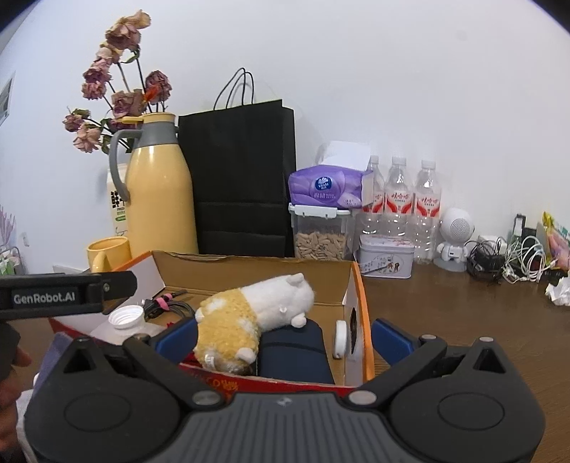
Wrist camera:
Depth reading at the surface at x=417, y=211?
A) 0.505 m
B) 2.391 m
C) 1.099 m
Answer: A
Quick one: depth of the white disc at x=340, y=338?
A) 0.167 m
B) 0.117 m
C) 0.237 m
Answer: C
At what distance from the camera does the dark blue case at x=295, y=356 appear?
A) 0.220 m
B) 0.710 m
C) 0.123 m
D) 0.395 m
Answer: A
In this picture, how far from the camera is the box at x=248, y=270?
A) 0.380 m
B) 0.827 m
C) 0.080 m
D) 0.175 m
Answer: A
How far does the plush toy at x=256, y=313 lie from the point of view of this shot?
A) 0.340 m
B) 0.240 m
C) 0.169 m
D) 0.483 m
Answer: B
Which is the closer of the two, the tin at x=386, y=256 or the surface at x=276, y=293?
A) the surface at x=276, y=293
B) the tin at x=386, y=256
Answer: A
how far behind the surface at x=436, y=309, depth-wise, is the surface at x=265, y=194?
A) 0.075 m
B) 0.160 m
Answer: B
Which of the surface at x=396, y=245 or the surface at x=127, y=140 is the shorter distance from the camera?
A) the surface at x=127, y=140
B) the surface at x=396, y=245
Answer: B
